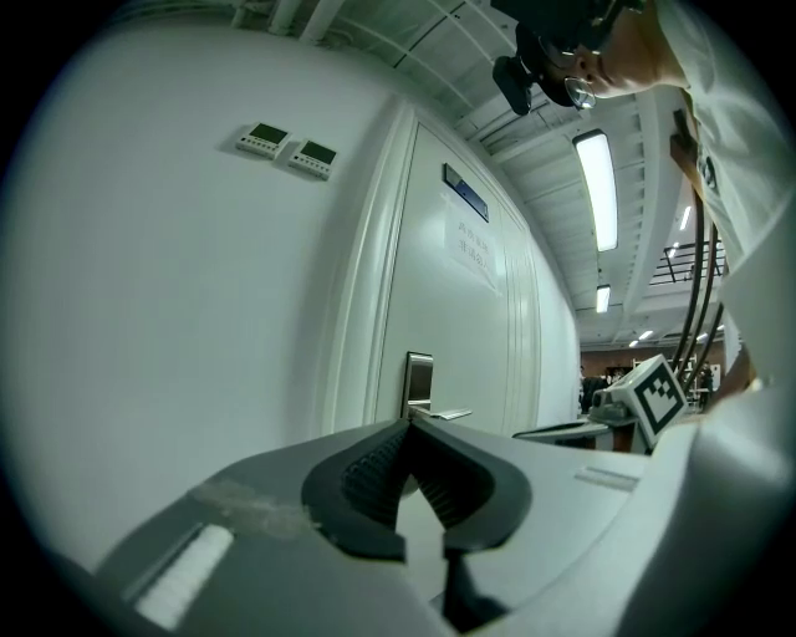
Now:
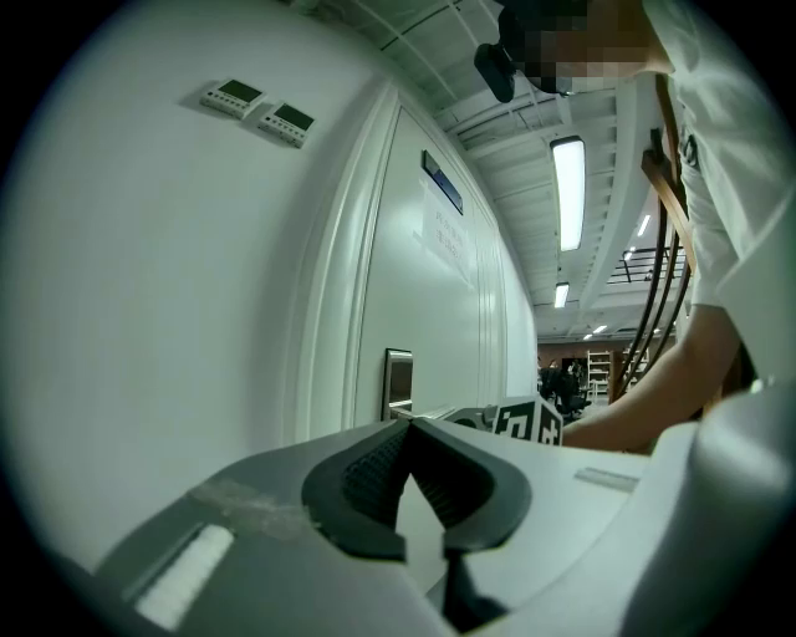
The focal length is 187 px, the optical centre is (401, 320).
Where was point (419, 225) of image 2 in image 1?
[442, 237]
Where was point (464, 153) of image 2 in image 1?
[488, 159]
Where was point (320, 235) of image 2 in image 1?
[347, 256]
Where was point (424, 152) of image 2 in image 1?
[445, 165]
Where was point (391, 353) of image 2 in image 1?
[411, 357]
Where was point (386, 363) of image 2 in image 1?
[406, 366]
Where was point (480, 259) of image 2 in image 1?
[509, 265]
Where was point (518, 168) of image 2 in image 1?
[545, 168]
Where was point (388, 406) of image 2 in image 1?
[407, 405]
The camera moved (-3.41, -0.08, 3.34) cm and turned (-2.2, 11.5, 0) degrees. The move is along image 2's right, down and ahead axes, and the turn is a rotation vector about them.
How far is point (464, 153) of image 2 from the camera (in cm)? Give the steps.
Match in image 1: (488, 159)
Lens distortion: too large to triangulate
Estimated depth ≈ 91.9 cm
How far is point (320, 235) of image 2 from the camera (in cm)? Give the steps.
Match in image 1: (347, 256)
Lens distortion: too large to triangulate
Estimated depth ≈ 23.4 cm
